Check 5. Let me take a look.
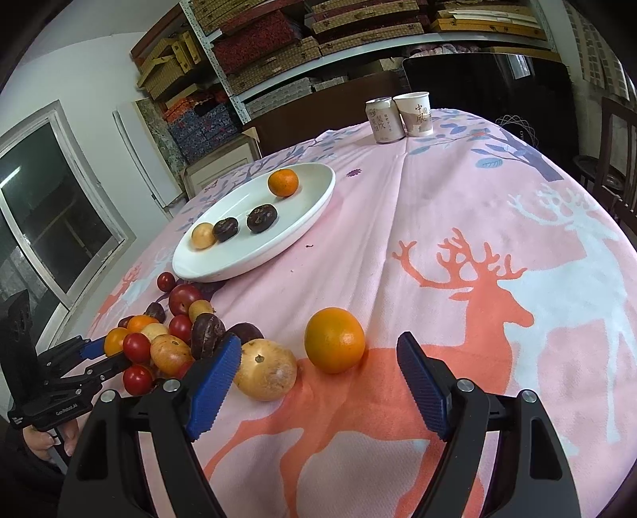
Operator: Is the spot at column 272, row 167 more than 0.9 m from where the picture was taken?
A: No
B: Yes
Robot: A
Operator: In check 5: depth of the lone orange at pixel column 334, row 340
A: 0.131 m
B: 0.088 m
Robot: A
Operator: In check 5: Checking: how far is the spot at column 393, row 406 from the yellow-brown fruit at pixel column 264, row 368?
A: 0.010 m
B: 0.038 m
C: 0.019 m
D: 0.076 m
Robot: D
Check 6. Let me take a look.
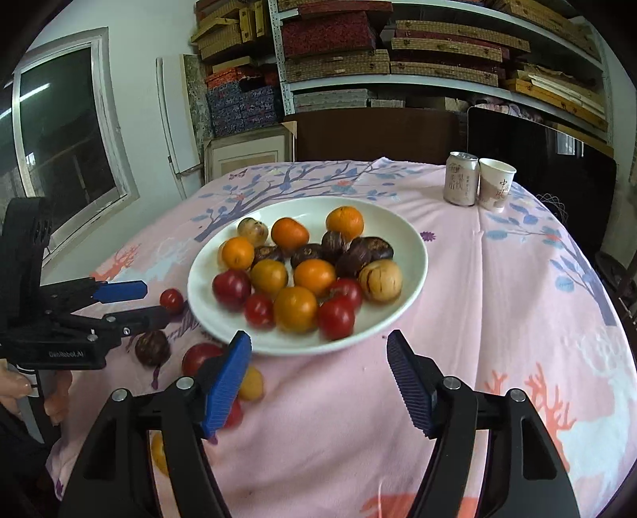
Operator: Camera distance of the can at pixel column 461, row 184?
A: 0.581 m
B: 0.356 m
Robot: B
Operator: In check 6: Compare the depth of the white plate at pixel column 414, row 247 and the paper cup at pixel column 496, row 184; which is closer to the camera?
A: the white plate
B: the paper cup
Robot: A
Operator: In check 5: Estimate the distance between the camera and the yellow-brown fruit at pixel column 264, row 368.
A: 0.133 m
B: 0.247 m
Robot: A
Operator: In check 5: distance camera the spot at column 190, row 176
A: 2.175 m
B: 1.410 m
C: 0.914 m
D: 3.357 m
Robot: B
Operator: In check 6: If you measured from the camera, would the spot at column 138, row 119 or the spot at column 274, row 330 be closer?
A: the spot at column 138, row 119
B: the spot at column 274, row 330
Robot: B
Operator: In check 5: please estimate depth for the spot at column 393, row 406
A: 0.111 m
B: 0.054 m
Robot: A
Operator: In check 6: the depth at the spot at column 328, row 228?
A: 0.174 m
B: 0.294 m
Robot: B
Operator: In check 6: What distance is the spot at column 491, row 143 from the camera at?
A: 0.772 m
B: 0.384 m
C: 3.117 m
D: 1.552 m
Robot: A
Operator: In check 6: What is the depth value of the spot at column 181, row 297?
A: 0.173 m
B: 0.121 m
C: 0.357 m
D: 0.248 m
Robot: D
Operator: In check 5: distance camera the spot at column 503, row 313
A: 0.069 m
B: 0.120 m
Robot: B
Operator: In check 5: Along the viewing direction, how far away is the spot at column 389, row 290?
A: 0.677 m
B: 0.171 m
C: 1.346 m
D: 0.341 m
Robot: B
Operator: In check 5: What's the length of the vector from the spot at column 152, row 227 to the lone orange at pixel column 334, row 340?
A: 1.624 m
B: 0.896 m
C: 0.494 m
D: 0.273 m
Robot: A
